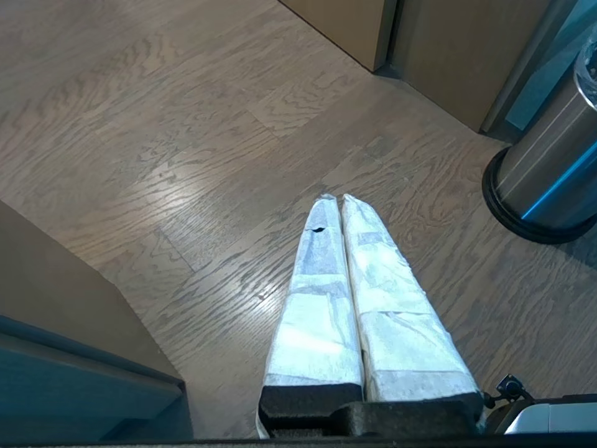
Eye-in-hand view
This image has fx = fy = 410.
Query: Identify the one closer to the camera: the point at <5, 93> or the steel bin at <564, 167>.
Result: The steel bin at <564, 167>
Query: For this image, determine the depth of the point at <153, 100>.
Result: About 99.9 centimetres
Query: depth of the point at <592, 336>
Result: About 70.3 centimetres
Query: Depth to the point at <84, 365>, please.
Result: About 39.0 centimetres
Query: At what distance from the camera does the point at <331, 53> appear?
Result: About 105.3 centimetres
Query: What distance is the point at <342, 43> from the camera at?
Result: About 104.0 centimetres
